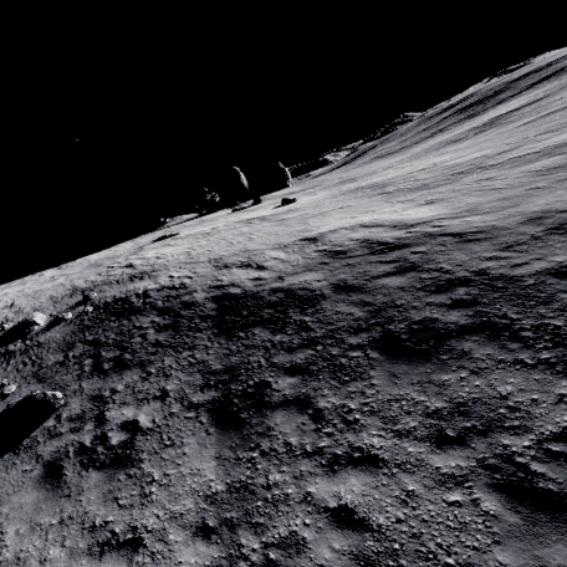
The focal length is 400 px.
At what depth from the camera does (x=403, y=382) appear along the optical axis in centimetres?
776

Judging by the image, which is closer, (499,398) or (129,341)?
(499,398)

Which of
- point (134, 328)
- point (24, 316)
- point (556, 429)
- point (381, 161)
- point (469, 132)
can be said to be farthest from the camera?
point (381, 161)

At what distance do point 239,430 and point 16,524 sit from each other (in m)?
4.81

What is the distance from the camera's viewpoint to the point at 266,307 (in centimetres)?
1321

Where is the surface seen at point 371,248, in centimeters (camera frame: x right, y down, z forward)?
(322, -125, 1517)

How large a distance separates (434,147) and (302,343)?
45.3 m

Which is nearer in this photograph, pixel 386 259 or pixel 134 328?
pixel 386 259

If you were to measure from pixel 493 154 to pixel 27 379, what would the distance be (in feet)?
86.8

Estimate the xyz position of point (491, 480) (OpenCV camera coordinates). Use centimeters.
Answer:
(278, 266, 527)

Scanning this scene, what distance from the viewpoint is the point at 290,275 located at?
49.9ft

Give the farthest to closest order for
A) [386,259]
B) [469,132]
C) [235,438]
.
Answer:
[469,132], [386,259], [235,438]

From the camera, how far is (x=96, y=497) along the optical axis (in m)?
7.39

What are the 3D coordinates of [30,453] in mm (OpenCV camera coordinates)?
(-6386, 4286, 9359)

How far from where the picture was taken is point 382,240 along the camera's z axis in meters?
15.5

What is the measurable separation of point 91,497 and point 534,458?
25.5 ft

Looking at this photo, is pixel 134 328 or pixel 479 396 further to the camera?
pixel 134 328

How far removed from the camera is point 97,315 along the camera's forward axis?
56.3ft

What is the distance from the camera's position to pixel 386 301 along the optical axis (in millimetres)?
10889

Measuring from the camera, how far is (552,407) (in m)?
5.98

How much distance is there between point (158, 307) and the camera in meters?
16.0

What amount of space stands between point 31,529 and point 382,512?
6.70 m

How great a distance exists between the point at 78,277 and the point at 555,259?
974 inches
